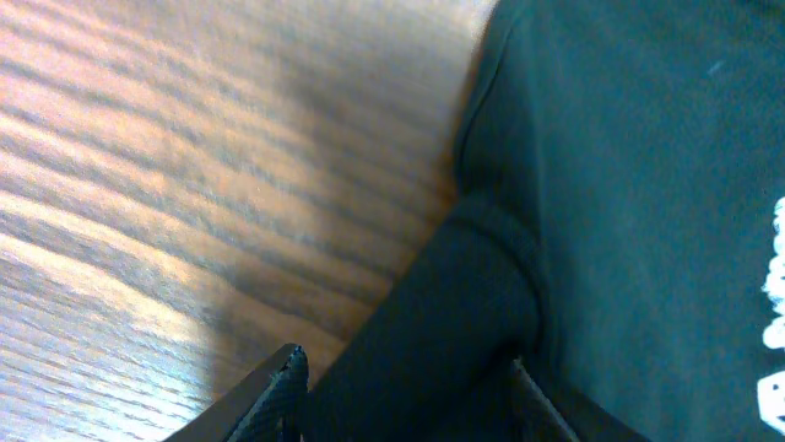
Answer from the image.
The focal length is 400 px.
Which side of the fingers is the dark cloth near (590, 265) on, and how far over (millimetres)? right: 70
